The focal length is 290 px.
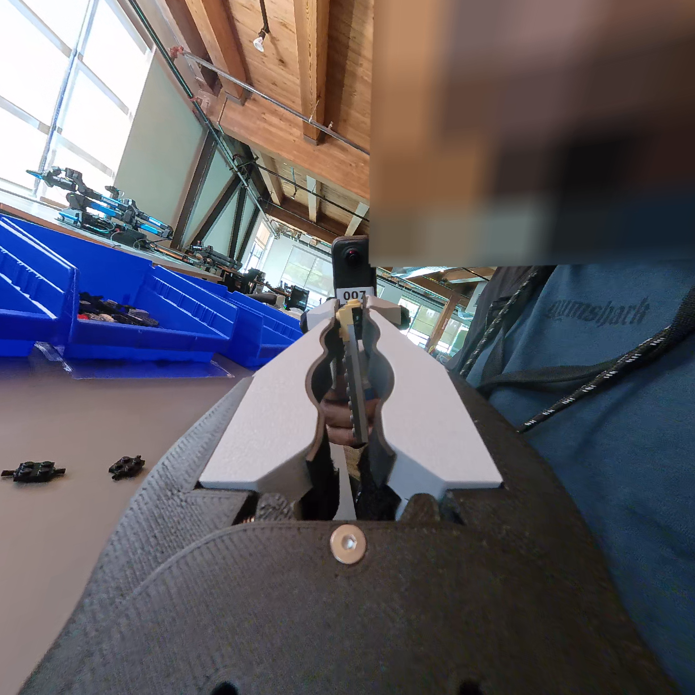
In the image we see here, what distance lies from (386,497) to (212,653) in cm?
24.1

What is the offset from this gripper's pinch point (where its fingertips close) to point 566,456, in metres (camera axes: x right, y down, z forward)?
(0.120, 0.076, 0.008)

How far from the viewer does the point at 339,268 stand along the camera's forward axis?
0.980 feet

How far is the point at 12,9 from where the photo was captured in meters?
2.14

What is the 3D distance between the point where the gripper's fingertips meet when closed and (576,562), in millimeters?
121

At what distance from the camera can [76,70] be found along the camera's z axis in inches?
105.69

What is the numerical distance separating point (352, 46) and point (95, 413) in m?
4.19

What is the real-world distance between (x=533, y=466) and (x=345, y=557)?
4.7 centimetres

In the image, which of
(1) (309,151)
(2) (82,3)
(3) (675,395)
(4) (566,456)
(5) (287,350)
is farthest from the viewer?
(1) (309,151)

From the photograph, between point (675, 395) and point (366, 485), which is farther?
point (366, 485)

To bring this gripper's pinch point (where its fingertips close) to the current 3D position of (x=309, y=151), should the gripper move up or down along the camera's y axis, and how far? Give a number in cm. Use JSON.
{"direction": "up", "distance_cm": 308.6}

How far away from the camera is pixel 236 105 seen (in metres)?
4.42

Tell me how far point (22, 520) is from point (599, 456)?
0.31 m

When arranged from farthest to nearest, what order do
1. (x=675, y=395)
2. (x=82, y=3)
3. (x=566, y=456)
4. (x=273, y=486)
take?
(x=82, y=3) > (x=566, y=456) > (x=675, y=395) > (x=273, y=486)

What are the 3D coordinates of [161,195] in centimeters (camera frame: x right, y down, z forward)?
(-277.8, -227.0, 434.9)

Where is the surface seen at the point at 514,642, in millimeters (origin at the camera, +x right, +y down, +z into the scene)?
(23, 41, 40)

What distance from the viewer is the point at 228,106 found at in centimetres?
441.4

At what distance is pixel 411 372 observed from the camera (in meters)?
0.10

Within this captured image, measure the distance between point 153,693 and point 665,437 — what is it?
0.19m

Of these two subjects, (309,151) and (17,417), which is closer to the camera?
(17,417)

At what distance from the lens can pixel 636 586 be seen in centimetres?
11.6

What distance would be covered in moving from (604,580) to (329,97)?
5.08 m

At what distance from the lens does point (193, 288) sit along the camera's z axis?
533 mm

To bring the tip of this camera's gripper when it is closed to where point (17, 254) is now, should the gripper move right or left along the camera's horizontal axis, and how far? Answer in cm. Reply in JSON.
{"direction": "left", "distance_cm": 39.1}

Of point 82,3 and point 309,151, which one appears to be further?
point 309,151

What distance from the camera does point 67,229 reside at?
151.1 centimetres

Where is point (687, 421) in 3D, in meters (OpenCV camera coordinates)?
(0.144, 0.031, 0.124)
